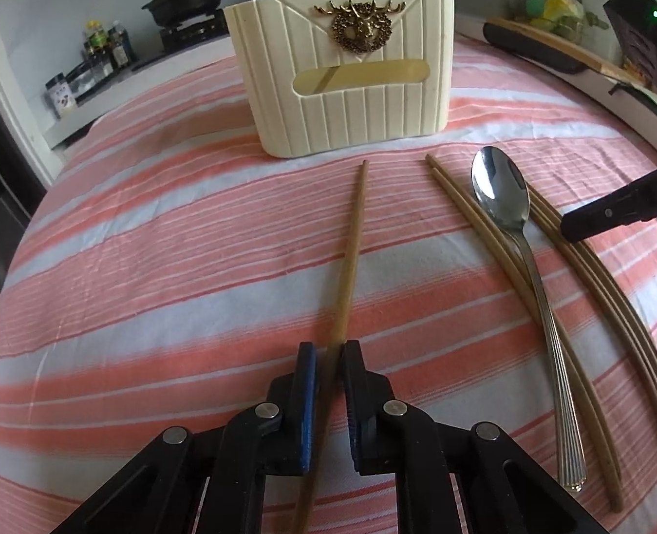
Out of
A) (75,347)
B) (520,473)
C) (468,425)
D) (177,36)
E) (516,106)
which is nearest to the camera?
(520,473)

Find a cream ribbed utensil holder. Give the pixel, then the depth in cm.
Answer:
(353, 98), 18.6 cm

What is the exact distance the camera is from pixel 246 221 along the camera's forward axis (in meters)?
0.181

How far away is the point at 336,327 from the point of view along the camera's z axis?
133 mm

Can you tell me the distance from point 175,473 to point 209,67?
64.4cm

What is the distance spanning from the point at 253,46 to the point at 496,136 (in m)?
0.207

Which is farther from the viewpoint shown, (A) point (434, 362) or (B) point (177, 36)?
(B) point (177, 36)

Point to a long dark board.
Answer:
(547, 50)

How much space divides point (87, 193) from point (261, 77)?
0.239 metres

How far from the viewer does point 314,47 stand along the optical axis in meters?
0.152

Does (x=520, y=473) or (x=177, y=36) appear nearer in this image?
(x=520, y=473)

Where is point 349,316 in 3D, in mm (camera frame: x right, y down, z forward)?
(10, 22, 135)

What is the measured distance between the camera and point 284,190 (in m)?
0.193

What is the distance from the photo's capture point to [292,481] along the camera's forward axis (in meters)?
0.094

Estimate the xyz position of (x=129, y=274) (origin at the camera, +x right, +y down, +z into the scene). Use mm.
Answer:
(-131, 4, 167)

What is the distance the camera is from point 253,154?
0.227 metres

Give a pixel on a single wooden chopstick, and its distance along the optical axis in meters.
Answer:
(353, 255), 0.155 meters

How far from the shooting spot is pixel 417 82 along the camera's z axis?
182 millimetres

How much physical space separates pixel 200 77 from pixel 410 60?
1.465ft

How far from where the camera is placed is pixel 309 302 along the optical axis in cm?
14.2

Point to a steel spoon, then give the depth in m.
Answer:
(498, 191), 0.158 m
